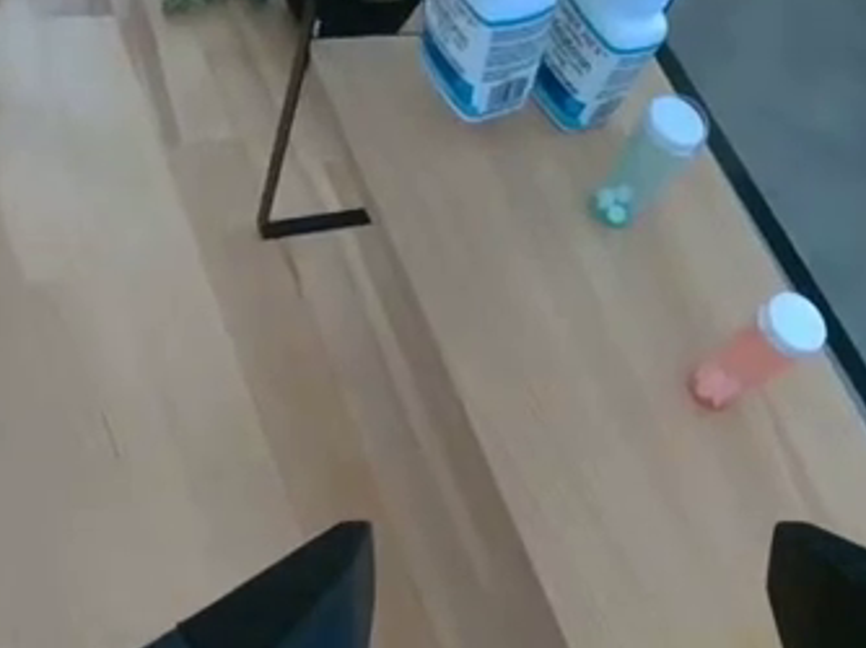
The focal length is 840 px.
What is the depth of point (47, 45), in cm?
50.9
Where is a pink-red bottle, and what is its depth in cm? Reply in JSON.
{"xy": [784, 335], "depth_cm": 32.3}
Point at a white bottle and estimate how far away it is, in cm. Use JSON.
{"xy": [491, 3], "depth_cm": 32.1}
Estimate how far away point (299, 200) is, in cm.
52.4
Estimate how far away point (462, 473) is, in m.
0.485
